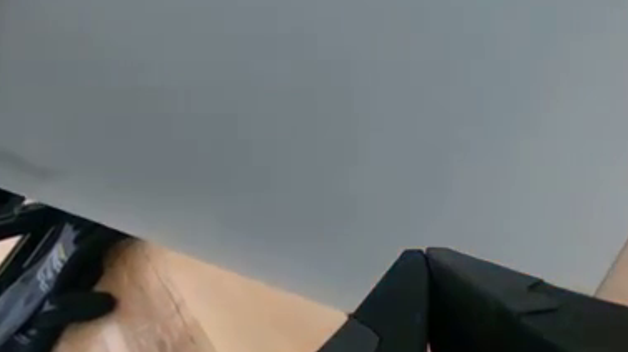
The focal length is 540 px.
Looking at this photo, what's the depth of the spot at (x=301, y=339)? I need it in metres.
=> From the viewpoint of this photo, the spot at (x=301, y=339) is 0.372 m away.
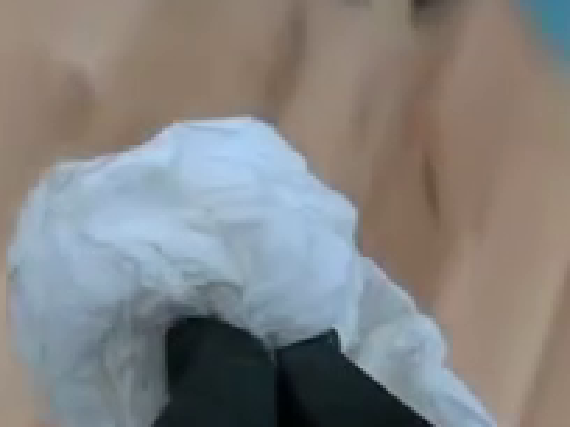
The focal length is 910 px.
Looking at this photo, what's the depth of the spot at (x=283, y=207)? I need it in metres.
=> From the viewpoint of this photo, the spot at (x=283, y=207) is 0.119 m away.
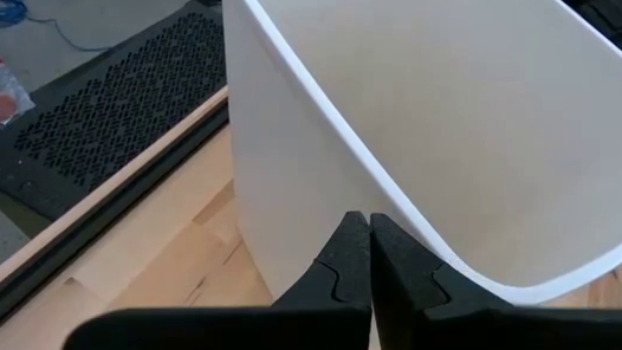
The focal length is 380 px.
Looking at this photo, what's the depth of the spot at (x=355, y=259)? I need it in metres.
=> From the viewpoint of this photo, the spot at (x=355, y=259) is 0.076 m away.
